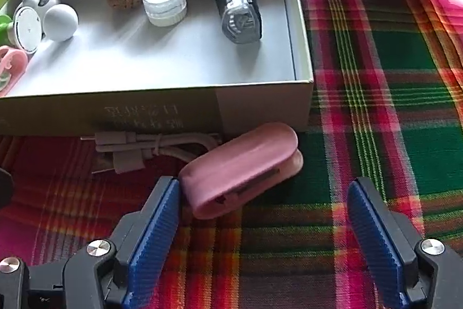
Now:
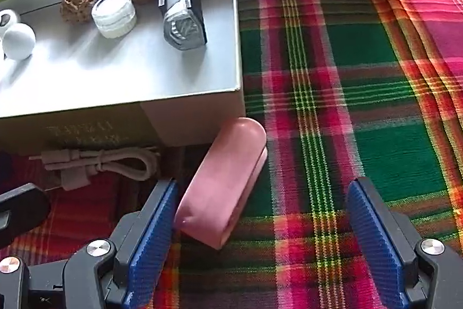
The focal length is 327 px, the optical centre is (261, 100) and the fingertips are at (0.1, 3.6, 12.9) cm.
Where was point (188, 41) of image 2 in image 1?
[244, 35]
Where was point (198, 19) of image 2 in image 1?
[257, 15]
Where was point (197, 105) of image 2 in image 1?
[270, 93]
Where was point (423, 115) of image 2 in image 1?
[459, 119]
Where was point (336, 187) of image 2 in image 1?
[387, 178]
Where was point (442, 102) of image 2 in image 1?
out of view
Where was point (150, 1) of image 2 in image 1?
out of view
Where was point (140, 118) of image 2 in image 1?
[209, 103]
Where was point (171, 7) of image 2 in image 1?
[231, 1]
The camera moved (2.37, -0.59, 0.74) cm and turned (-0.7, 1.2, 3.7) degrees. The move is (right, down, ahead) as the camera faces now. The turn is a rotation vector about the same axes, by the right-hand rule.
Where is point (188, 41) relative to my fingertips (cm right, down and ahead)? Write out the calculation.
Match in image 1: (244, 35)
Lens distortion: small
Without the rotation = (244, 35) rotated by (0.7, -1.2, -3.7) degrees = (233, 32)
Parallax in x = 233 - 188 = 45 px
Pixels from centre = 233 - 261 = -28 px
Depth = (focal length * move right - pixels from centre * move ahead) / parallax = (327 * 2.37 - (-28) * 0.74) / 45 = (774.99 - (-20.72)) / 45 = 795.71 / 45 = 17.7 cm
Right of the camera ≈ -4.1 cm
Down from the camera ≈ -3.3 cm
From the fingertips = (right, down, depth) - fingertips = (-4.1, -3.3, 17.7) - (0.1, 3.6, 12.9) = (-4.2, -6.9, 4.8) cm
Would closing now pinch that exact spot? no
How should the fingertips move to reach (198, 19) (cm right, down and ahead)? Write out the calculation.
Match in image 1: (257, 15)
Lens distortion: small
Without the rotation = (257, 15) rotated by (0.7, -1.2, -3.7) degrees = (244, 11)
Parallax in x = 244 - 198 = 46 px
Pixels from centre = 244 - 261 = -17 px
Depth = (focal length * move right - pixels from centre * move ahead) / parallax = (327 * 2.37 - (-17) * 0.74) / 46 = (774.99 - (-12.58)) / 46 = 787.57 / 46 = 17.1 cm
Right of the camera = (x - centre x) * depth / focal length = (198 - 261) * 17.1 / 327 = -3.3 cm
Down from the camera = (y - centre y) * depth / focal length = (19 - 100) * 17.1 / 327 = -4.2 cm
From the fingertips = (right, down, depth) - fingertips = (-3.3, -4.2, 17.1) - (0.1, 3.6, 12.9) = (-3.4, -7.8, 4.2) cm
Would closing now pinch that exact spot? no
